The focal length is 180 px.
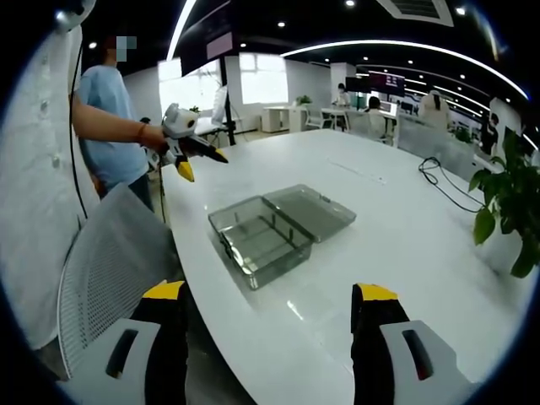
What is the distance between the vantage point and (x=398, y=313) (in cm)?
8.3

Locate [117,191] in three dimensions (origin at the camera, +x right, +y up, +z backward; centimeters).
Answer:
(-28.4, 2.9, -24.0)

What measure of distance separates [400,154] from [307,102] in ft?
12.50

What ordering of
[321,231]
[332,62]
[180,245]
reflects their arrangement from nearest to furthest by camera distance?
1. [321,231]
2. [180,245]
3. [332,62]

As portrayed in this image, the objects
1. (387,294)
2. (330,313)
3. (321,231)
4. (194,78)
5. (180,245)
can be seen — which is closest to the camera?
(387,294)

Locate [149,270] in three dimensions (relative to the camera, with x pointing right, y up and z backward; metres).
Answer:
(-0.193, -0.102, -0.224)

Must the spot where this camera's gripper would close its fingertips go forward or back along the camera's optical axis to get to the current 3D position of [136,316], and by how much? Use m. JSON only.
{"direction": "back", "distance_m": 0.047}

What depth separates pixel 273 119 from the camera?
14.715ft

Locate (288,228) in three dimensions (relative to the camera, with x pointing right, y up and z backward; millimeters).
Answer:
(30, -38, -308)

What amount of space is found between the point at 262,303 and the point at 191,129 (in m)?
0.40

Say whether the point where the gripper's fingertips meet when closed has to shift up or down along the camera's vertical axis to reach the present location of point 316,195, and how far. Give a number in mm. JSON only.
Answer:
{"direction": "up", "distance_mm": 87}

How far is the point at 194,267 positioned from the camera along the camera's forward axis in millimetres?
272

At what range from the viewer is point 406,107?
3860 mm

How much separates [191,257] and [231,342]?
17.1 cm

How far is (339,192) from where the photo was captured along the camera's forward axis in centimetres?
44.6

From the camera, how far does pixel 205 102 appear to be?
4.05 m

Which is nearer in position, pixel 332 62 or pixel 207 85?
pixel 207 85

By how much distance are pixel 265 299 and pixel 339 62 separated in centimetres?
645.3

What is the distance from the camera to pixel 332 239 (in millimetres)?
311

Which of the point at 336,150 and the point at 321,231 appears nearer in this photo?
the point at 321,231

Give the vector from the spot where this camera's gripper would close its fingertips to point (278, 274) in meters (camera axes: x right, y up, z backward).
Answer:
(0.008, -0.037, -0.122)

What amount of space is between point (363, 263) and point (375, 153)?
692 millimetres

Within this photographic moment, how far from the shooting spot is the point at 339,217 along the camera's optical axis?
0.33m

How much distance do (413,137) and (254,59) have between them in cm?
506.3

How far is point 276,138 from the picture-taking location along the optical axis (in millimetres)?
983

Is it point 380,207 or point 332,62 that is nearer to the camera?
point 380,207

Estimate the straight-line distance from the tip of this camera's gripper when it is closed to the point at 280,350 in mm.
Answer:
112
